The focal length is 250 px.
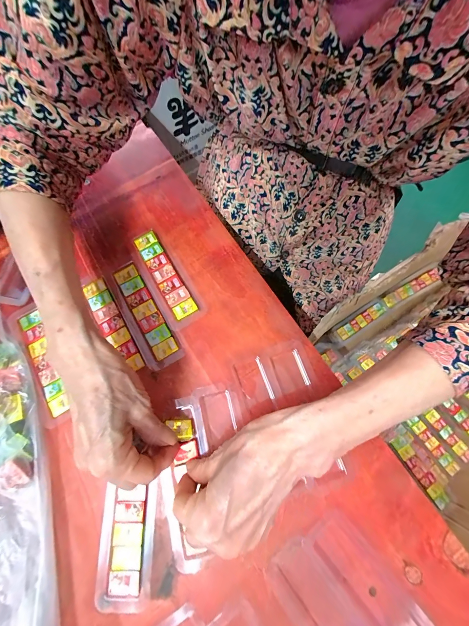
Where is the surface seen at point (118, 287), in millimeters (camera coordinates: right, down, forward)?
(-134, -30, 290)

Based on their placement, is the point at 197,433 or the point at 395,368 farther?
the point at 197,433

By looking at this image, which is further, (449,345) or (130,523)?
(130,523)

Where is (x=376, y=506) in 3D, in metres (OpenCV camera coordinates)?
(0.131, 0.179, 0.232)

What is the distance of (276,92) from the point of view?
22.3 centimetres

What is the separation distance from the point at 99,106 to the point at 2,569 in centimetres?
41.0

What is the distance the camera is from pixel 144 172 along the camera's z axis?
347 mm

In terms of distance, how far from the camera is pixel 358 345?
625mm

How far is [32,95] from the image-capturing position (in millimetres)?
193

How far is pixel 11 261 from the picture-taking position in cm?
30.6

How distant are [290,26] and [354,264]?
0.31m

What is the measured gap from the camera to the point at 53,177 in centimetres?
22.7

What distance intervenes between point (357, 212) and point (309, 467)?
0.31 meters

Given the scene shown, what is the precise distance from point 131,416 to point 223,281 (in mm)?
169

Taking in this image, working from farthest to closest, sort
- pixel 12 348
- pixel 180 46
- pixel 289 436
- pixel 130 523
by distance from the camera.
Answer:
pixel 12 348, pixel 130 523, pixel 180 46, pixel 289 436

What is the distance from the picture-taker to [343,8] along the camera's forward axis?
0.17 meters

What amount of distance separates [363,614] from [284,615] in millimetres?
66

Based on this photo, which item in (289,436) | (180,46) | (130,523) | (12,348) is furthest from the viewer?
(12,348)

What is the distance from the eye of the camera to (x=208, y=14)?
0.573ft

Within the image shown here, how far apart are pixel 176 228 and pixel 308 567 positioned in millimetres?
368

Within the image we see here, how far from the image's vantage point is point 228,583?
0.22 metres

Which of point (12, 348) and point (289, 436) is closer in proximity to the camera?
point (289, 436)

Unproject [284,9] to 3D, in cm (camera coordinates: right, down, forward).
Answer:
(3.0, -18.2, 15.1)
